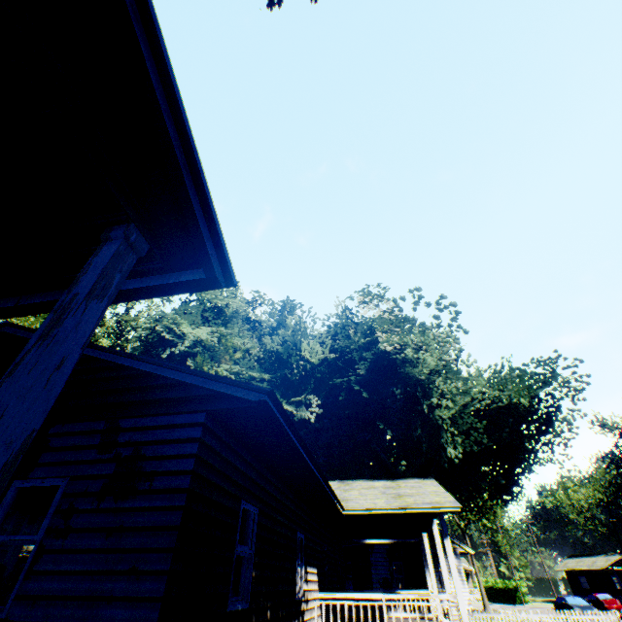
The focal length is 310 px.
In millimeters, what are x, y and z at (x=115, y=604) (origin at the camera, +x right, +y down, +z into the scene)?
(-2376, 3555, 3773)

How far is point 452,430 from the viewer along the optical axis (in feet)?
60.3

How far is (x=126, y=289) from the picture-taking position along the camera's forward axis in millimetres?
2887

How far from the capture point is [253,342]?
27188 mm

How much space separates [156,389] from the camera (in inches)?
226

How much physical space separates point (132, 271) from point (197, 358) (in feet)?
60.6

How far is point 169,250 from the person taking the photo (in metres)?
2.81

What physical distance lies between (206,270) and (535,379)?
21.8m

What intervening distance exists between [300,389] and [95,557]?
59.8 ft

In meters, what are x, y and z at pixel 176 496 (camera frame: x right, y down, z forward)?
(-1.93, 2.65, 4.45)

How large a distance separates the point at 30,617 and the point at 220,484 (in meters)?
2.57

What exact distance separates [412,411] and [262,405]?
1621 cm

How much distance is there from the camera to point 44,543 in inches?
172

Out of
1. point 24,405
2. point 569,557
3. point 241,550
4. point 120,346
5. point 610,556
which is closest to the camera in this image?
point 24,405

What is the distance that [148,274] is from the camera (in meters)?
2.93

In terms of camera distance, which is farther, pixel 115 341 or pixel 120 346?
pixel 120 346

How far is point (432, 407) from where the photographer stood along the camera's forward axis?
18.0 metres

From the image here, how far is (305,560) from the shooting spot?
10.4 metres

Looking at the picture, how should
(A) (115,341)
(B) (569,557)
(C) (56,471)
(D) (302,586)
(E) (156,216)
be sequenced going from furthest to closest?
(B) (569,557), (A) (115,341), (D) (302,586), (C) (56,471), (E) (156,216)

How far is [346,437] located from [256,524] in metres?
15.9

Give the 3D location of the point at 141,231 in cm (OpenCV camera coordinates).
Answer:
(-143, -67, 262)

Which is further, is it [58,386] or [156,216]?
[156,216]

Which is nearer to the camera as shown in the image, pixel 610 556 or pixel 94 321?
pixel 94 321
